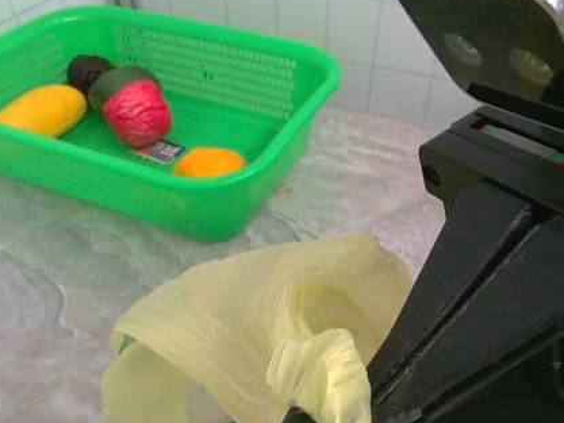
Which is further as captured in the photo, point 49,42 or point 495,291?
point 49,42

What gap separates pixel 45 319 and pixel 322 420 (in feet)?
1.361

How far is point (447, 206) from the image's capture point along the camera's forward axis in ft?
0.525

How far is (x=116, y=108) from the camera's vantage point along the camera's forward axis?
0.562 metres

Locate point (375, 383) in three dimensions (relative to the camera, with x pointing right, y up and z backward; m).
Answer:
(0.021, -0.039, -0.118)

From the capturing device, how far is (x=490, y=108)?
0.516ft

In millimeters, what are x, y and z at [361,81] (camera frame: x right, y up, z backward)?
(110, 177, -723)

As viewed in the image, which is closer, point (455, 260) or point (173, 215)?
point (455, 260)

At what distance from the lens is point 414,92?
70.0 centimetres

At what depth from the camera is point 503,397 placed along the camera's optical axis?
0.133m

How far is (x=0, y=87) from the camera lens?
598 mm

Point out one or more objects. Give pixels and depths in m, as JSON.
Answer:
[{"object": "yellow fruit", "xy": [39, 107], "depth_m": 0.587}, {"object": "red-and-green fruit", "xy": [139, 114], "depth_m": 0.561}, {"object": "small orange fruit", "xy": [207, 161], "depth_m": 0.473}, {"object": "dark brown fruit", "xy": [87, 70], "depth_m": 0.640}]

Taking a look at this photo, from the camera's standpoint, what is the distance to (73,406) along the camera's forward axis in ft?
1.243

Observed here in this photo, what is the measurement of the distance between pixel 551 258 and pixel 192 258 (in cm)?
39.6

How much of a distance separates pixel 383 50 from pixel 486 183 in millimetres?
590

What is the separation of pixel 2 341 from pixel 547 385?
0.411 m

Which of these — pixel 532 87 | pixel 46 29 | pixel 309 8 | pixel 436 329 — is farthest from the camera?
pixel 309 8

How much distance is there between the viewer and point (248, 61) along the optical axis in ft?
1.995
